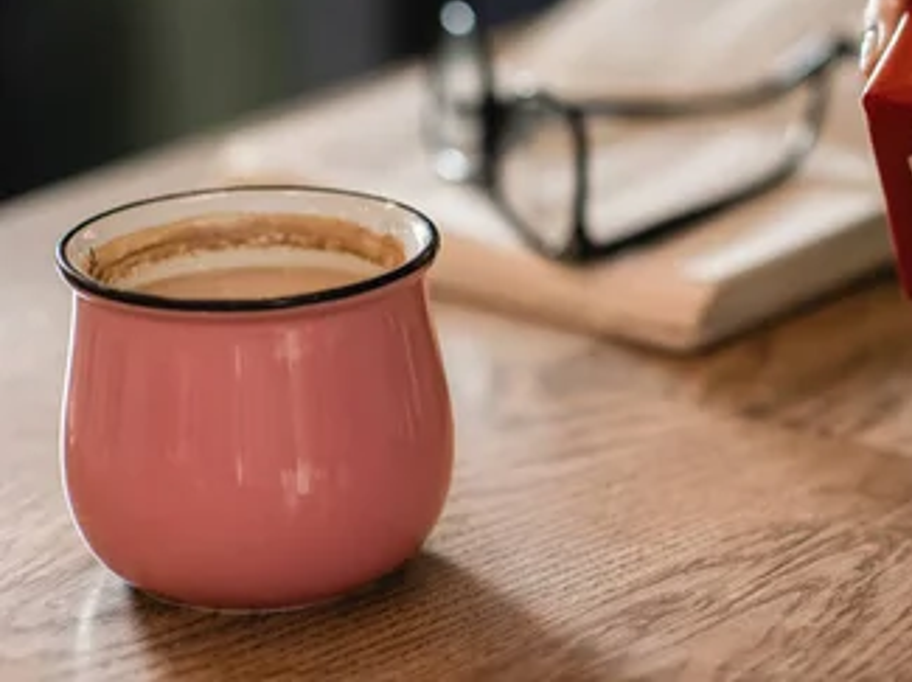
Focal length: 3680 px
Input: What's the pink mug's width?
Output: Measured across, the pink mug comes to 9 cm.
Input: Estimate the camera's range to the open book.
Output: The distance from the camera to the open book comes out to 130 cm.
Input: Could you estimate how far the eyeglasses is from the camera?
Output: Seen from the camera, the eyeglasses lie at a depth of 122 cm.
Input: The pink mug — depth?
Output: Measured from the camera, the pink mug is 88 cm away.
